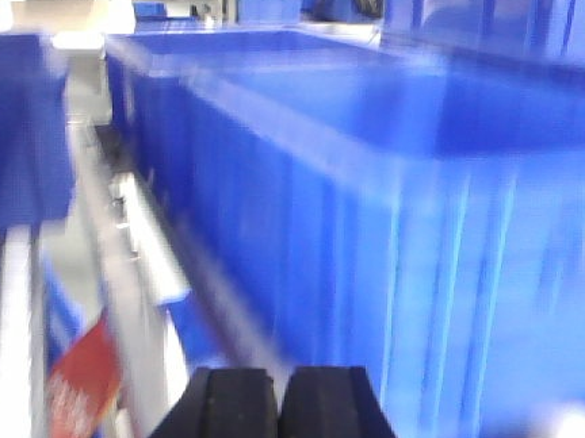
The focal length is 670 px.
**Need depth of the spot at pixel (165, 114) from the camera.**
66.3 cm

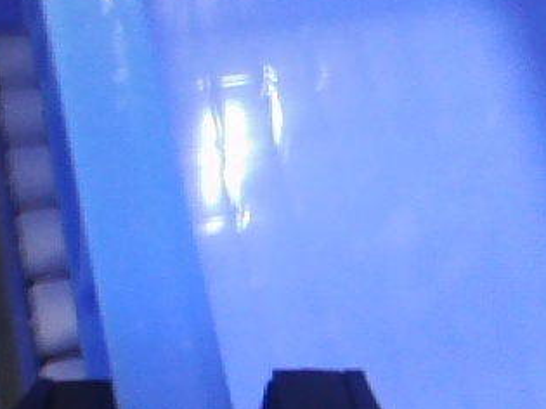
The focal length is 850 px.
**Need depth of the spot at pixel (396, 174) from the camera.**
30.5 cm

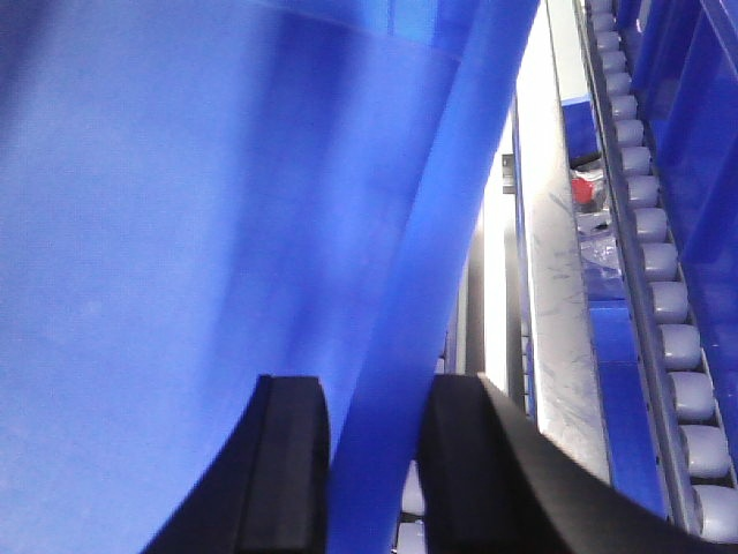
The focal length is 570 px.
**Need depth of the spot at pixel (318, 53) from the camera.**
32.1 cm

